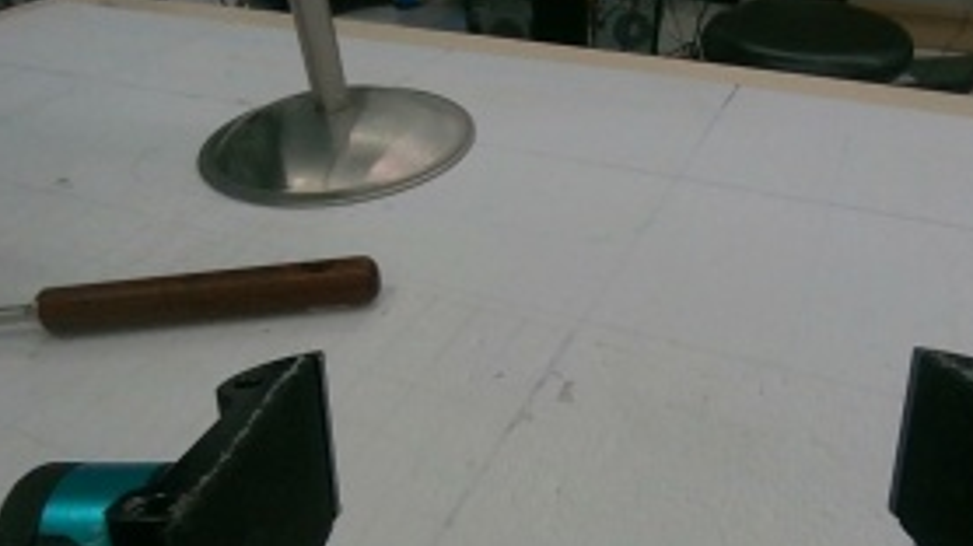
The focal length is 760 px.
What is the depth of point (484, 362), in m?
0.270
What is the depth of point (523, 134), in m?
0.415
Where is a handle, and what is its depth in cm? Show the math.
Pixel: (239, 292)
Edges: (36, 313), (381, 278)
Span in pixels = √((381 − 36)² + (313 − 278)²) = 347 px
Real span ≈ 12.8 cm
Distance from the camera = focal length × real span / span in pixels = 760 × 12.8 / 347 = 28.0 cm
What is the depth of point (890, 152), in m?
0.386
